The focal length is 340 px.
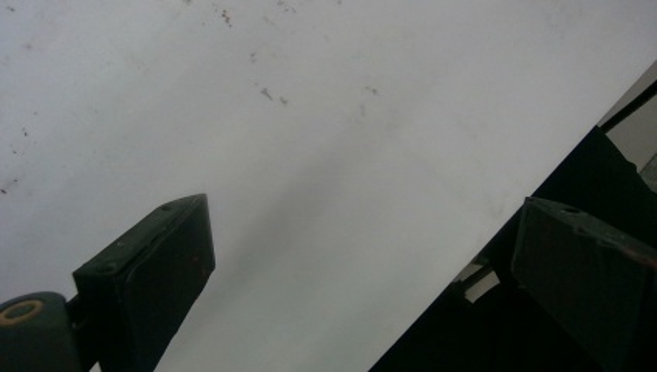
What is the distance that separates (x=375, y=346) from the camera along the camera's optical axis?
201 millimetres

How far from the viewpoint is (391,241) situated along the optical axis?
0.653 feet

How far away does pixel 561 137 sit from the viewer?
0.221 m

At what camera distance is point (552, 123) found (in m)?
0.219

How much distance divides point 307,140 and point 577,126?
0.182 metres

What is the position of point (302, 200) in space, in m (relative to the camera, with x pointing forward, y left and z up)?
(0.187, 0.014, -0.008)

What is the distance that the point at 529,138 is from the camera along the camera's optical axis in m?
0.216

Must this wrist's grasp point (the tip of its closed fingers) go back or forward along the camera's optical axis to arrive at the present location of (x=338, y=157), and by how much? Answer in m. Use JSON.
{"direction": "forward", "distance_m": 0.075}

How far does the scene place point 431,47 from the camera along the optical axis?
0.195 metres

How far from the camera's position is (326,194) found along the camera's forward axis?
189 millimetres

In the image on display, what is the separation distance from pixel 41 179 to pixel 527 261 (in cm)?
20.8

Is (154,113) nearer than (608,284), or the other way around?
(608,284)

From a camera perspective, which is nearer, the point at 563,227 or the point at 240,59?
the point at 563,227

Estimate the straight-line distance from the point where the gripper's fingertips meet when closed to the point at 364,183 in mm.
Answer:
81

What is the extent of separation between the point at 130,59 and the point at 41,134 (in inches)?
2.21

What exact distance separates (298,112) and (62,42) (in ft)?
0.388

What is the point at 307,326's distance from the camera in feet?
0.631

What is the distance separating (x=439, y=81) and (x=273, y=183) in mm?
114

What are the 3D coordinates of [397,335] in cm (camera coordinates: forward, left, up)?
(20.3, -4.2, -9.0)

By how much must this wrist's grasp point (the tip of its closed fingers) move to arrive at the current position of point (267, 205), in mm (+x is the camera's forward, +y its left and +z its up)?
(69, 43, -3)

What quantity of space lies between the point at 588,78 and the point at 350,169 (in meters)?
0.176

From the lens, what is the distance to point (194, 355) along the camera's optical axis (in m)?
0.181

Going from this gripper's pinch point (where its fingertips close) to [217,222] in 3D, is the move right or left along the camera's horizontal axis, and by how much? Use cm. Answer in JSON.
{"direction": "left", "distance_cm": 6.9}

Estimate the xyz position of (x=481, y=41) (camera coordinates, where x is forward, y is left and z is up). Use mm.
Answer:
(202, -92, 88)
